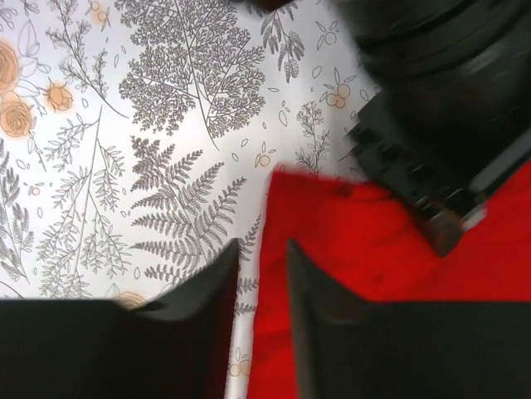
Along the gripper's pointing direction, how far is the fingertip plane from the orange rose at pixel column 15, row 114? No need to be exact. Reply in plain English. -> Around 13 cm forward.
Along the gripper's pointing direction, how far is the fingertip plane from the red cloth at pixel column 360, row 236? No need to be exact. Reply in plain English. -> Around 4 cm forward.
Which way is the orange rose at pixel column 15, row 114 from the fingertips, left or right, and how far? No need to be exact. Reply in plain English. -> Estimate: 19 cm left.
Operator check: the red cloth at pixel column 360, row 236 left or right of TCP? Reply in plain English. -> Right, I think.
